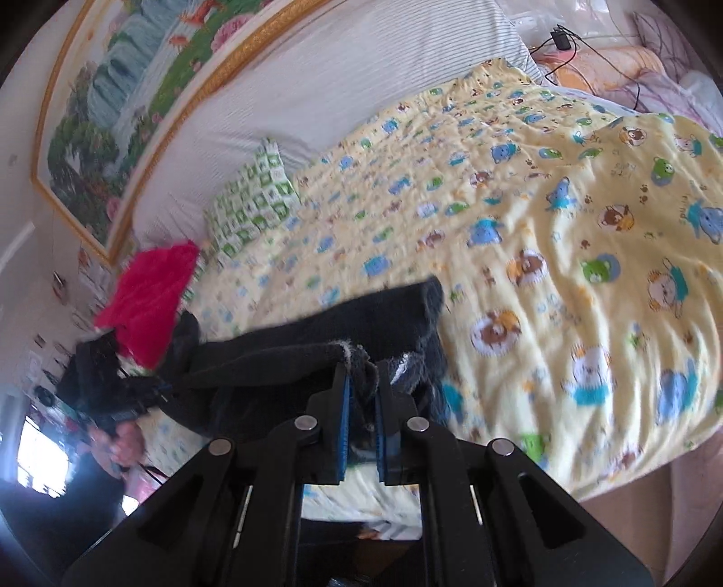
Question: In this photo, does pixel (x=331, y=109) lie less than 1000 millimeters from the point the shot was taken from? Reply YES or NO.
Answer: YES.

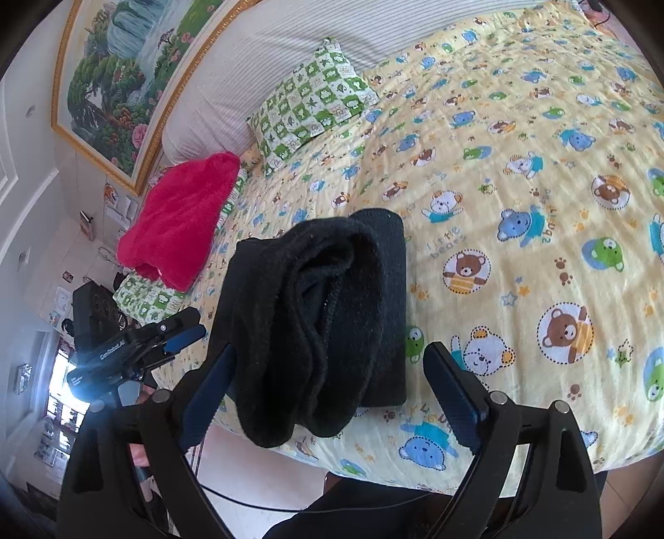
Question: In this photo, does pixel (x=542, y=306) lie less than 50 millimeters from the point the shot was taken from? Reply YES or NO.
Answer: NO.

